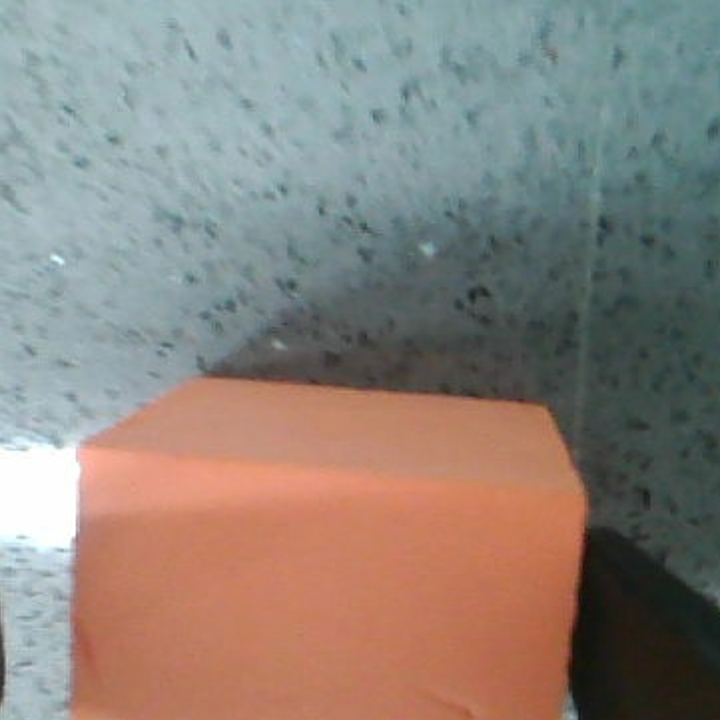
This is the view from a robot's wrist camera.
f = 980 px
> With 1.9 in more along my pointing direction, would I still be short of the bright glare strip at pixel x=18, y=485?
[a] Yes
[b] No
a
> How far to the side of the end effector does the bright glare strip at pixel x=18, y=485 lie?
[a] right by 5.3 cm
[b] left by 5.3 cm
b
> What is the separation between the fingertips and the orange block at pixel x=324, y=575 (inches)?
0.2 in
